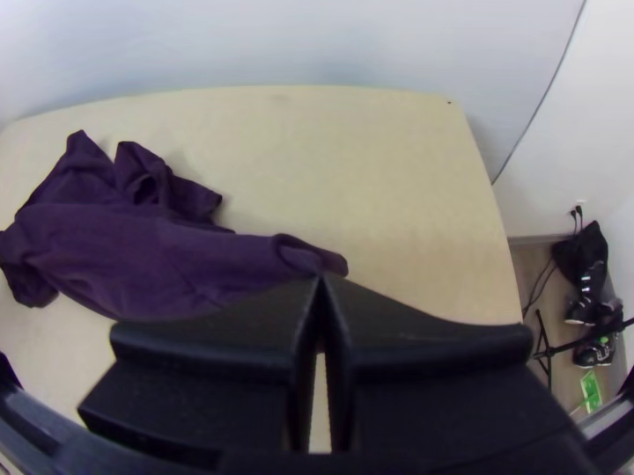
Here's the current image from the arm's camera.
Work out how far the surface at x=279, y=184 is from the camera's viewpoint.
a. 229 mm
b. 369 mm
b
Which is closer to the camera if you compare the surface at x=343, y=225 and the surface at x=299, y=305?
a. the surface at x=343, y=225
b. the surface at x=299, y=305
b
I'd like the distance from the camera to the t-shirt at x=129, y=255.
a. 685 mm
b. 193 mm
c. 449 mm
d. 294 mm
d
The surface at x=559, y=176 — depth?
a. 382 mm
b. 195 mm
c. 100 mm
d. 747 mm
d
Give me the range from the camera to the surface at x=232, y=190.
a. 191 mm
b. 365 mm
b
